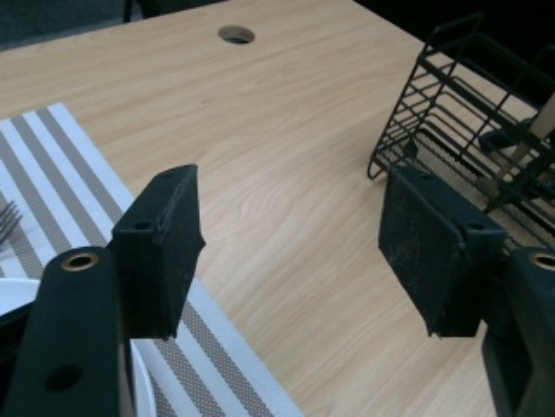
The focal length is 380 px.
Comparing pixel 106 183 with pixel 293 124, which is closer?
pixel 106 183

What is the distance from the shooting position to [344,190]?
1.176 ft

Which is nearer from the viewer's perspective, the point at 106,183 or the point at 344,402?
the point at 344,402

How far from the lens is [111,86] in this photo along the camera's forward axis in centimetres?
39.6

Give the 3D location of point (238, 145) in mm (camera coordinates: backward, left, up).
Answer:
(-372, 39, 63)

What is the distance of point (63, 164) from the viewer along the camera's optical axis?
1.055 feet

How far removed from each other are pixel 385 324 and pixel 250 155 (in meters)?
0.193

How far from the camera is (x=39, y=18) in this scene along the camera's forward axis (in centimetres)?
163.6

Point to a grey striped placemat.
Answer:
(6, 164)

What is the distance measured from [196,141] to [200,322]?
180mm

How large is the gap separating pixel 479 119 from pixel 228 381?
1.401ft

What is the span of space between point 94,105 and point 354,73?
31.4cm

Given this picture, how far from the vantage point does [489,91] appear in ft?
1.697

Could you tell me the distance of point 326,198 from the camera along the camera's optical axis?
0.348 metres

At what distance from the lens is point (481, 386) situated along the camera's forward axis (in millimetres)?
265

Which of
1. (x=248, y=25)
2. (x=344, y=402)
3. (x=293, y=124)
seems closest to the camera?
(x=344, y=402)

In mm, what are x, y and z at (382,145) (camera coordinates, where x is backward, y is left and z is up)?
(-376, -104, 63)

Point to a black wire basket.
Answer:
(457,96)

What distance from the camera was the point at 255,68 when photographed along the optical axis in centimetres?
46.0
